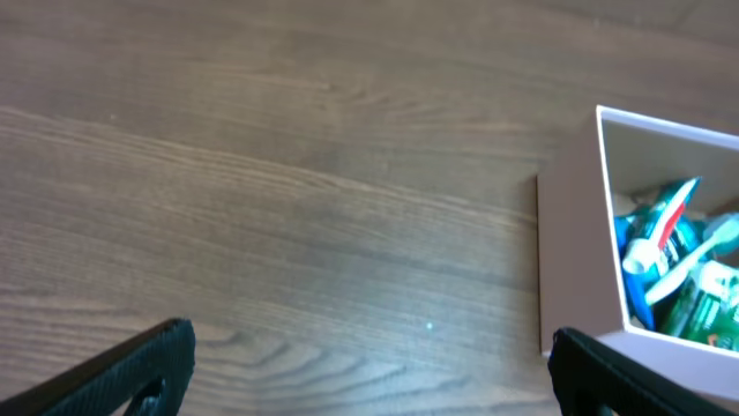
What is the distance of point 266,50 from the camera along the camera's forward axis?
44.5 centimetres

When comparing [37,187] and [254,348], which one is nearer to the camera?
[254,348]

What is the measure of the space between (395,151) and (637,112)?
0.32m

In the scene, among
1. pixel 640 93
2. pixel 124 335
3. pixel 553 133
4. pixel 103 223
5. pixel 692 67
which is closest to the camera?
pixel 124 335

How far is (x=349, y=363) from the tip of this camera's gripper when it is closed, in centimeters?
21.0

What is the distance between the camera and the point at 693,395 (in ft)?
0.20

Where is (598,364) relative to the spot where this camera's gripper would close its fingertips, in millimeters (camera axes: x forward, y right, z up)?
(-19, 48, 2)

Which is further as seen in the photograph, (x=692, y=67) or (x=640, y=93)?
(x=692, y=67)

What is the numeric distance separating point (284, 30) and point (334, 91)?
0.392 feet

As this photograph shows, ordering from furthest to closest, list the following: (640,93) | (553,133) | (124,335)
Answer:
(640,93), (553,133), (124,335)

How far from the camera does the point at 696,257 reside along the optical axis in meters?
0.31

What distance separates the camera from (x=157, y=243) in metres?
0.32

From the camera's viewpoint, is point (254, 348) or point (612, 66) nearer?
point (254, 348)

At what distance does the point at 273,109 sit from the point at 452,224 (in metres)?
0.22

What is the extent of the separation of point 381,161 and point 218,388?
24.4 centimetres

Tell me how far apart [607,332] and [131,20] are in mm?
574

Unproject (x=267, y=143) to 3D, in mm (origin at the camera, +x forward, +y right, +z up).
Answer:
(378, -104, 66)

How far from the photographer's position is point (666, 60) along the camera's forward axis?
51.9 cm

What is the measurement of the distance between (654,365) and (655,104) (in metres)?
0.36

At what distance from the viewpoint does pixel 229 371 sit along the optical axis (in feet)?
0.90

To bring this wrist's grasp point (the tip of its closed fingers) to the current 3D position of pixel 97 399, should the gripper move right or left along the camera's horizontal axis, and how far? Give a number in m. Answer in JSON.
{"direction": "left", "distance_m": 0.045}

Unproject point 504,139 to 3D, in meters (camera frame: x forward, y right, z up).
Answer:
(0.416, 0.148, 0.077)

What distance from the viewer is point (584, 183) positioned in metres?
0.30

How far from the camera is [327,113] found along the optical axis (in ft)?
1.33

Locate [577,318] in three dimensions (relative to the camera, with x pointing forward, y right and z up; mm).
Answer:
(268, 149, -79)

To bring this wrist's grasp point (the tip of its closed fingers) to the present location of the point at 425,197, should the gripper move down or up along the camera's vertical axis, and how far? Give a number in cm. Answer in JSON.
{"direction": "up", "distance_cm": 4.5}

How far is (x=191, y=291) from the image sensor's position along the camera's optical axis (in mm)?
300
